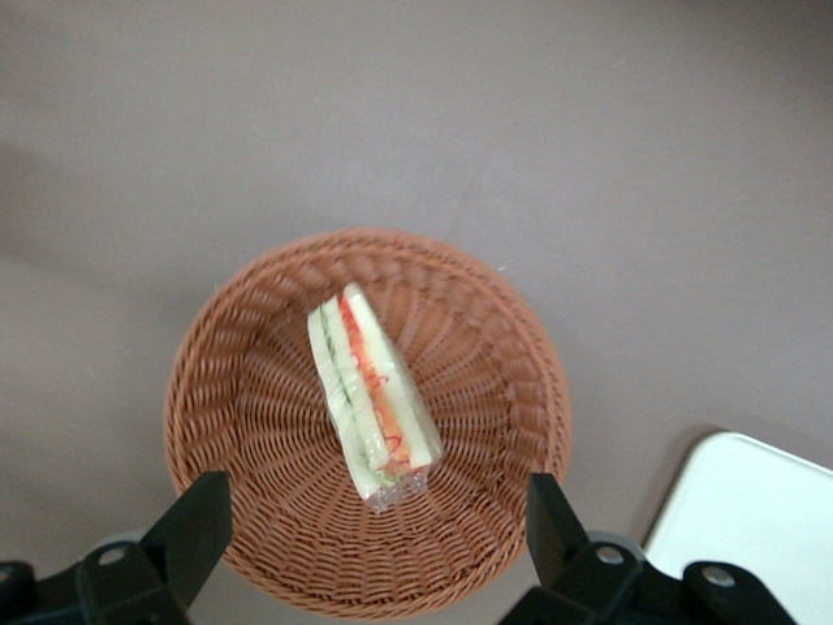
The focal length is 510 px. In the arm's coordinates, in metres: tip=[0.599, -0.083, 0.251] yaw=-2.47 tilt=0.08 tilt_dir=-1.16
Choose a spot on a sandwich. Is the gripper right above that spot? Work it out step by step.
Sandwich: at (371, 397)
Where the gripper would land: (394, 383)
Gap right in the image ≈ -0.014 m
Gap up in the image ≈ -0.008 m
Image right, in the arm's axes = (cos(yaw), sin(yaw)) = (cos(-2.47), sin(-2.47)) = (-0.783, -0.622)
Image up, in the arm's axes = (-sin(yaw), cos(yaw)) = (0.622, -0.783)
Move = gap right · image right + gap up · image up = -0.014 · (-0.783, -0.622) + (-0.008) · (0.622, -0.783) = (0.006, 0.015) m
Goal = tip + move = (0.599, -0.083) + (0.006, 0.015) = (0.605, -0.068) m
Length of the move = √(0.006² + 0.015²) = 0.016 m
Lined up (within 0.02 m)? 0.016 < 0.02, so yes
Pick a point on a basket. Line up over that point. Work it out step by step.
Basket: at (260, 391)
Where the gripper would land: (394, 383)
Gap right in the image ≈ -0.108 m
Gap up in the image ≈ -0.023 m
Image right, in the arm's axes = (cos(yaw), sin(yaw)) = (cos(-2.47), sin(-2.47)) = (-0.783, -0.622)
Image up, in the arm's axes = (-sin(yaw), cos(yaw)) = (0.622, -0.783)
Move = gap right · image right + gap up · image up = -0.108 · (-0.783, -0.622) + (-0.023) · (0.622, -0.783) = (0.070, 0.085) m
Goal = tip + move = (0.599, -0.083) + (0.070, 0.085) = (0.669, 0.002) m
Length of the move = √(0.070² + 0.085²) = 0.110 m
Already lined up (within 0.02 m)? 0.110 ≥ 0.02, so no
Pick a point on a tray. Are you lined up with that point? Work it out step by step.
Tray: at (768, 521)
Where the gripper would land: (394, 383)
Gap right in the image ≈ 0.318 m
Gap up in the image ≈ -0.150 m
Image right, in the arm's axes = (cos(yaw), sin(yaw)) = (cos(-2.47), sin(-2.47)) = (-0.783, -0.622)
Image up, in the arm's axes = (-sin(yaw), cos(yaw)) = (0.622, -0.783)
Move = gap right · image right + gap up · image up = 0.318 · (-0.783, -0.622) + (-0.150) · (0.622, -0.783) = (-0.342, -0.080) m
Goal = tip + move = (0.599, -0.083) + (-0.342, -0.080) = (0.257, -0.163) m
Length of the move = √((-0.342)² + (-0.080)²) = 0.351 m
Lined up (within 0.02 m)? 0.351 ≥ 0.02, so no
